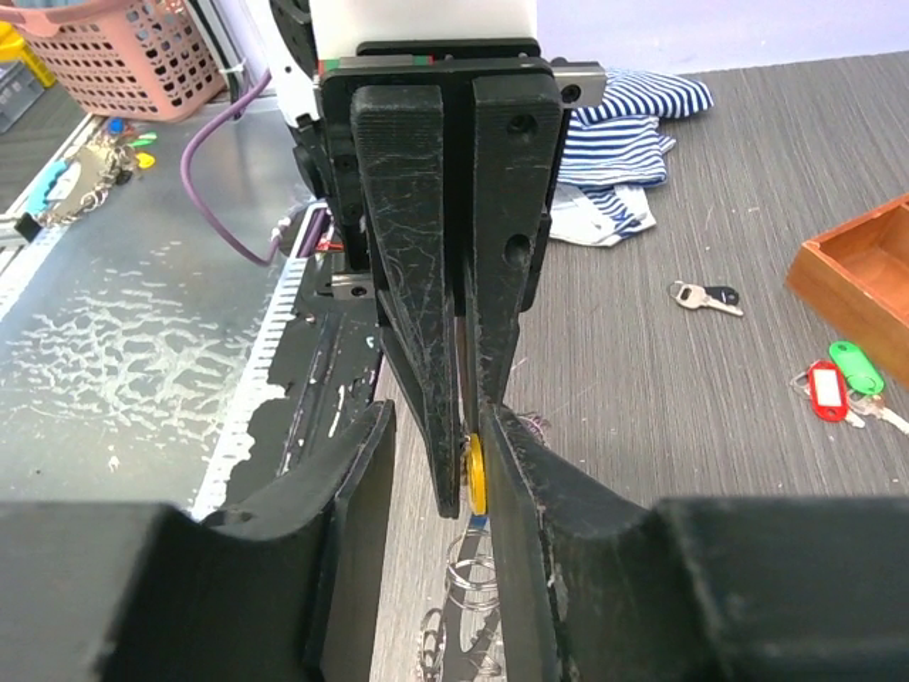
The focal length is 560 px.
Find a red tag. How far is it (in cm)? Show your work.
Pixel: (825, 377)
Endpoints: (811, 393), (845, 389)
Size in the image = sqrt((845 - 811)^2 + (393 - 389)^2) = 34 px
True size: about 2.4 cm
Depth = focal length * true size / size in the image = 560 * 2.4 / 34 = 39.5 cm
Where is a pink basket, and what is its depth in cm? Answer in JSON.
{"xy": [131, 57], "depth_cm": 72.9}
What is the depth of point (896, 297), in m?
0.439
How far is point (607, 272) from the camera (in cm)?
51.2
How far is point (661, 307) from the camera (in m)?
0.478
